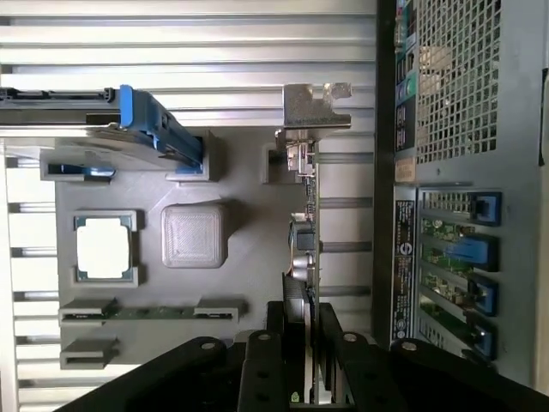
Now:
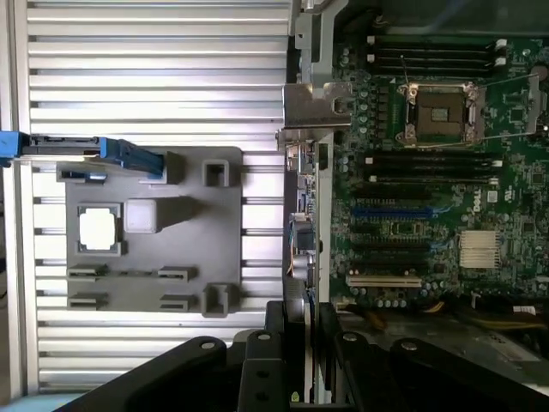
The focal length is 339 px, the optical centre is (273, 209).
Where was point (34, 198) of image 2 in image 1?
[10, 205]
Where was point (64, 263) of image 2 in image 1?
[56, 297]
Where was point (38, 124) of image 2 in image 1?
hidden
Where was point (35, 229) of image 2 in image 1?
[12, 249]
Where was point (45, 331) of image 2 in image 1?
[29, 394]
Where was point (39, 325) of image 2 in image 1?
[20, 386]
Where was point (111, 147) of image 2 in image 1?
[141, 107]
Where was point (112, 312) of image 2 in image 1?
[126, 365]
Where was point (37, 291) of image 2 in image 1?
[16, 338]
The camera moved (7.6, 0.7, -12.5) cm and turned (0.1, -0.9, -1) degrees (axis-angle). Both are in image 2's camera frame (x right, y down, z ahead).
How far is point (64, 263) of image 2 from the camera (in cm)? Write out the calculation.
Same point in image 1: (56, 297)
Lens distortion: small
Corrected for the turn = (56, 297) rotated by (-0.1, 0.9, 1) degrees = (62, 293)
Shift in y = 293 - 263 = 30 px
Pixels from centre = 293 - 209 = 84 px
Depth = (focal length · move down - pixels from centre · move ahead) / shift = (339 · 0.7 - 84 · (-12.5)) / 30 = (237.3 - (-1050)) / 30 = 1287.3 / 30 = 42.9 cm
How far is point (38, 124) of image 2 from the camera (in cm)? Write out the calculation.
Same point in image 1: hidden, so can't triangulate
Estimated depth ≈ 42.2 cm
